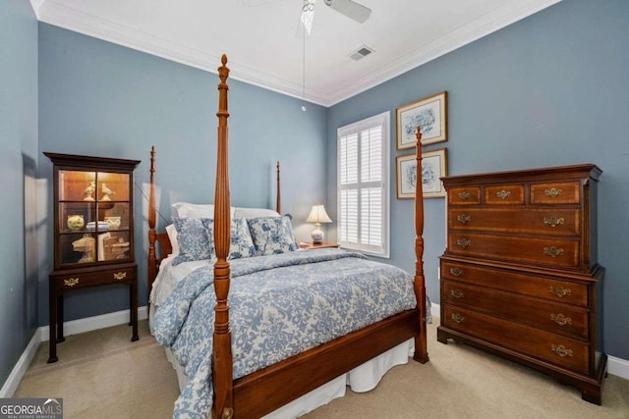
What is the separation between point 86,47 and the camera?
2.78 meters

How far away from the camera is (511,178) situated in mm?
2158

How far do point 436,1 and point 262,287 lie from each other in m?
2.79

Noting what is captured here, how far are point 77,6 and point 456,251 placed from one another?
13.3 ft

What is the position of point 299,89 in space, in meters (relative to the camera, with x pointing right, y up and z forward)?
(-0.23, 1.79, 4.26)

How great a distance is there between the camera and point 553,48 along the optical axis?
2.38m

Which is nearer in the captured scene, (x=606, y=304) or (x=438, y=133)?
(x=606, y=304)

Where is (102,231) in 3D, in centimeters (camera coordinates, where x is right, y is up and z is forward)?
(-194, -20, 261)

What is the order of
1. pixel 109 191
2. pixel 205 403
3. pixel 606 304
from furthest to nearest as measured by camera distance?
pixel 109 191
pixel 606 304
pixel 205 403

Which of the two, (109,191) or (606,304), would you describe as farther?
(109,191)

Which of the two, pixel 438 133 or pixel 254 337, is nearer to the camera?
pixel 254 337

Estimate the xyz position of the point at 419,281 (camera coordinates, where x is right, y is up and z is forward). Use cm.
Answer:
(84, -57, 228)

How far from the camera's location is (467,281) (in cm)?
239

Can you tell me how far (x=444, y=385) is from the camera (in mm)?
1978

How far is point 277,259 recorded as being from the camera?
2.23m

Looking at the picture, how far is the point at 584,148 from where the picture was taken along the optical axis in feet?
7.36

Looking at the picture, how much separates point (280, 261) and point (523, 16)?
3020 millimetres

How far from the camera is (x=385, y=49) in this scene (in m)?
3.27

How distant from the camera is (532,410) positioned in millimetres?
1729

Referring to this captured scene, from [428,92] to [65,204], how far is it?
3795 millimetres

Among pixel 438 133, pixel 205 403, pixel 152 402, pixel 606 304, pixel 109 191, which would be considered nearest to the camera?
pixel 205 403

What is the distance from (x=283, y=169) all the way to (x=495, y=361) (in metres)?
3.25

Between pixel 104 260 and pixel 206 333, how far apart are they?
1.86m
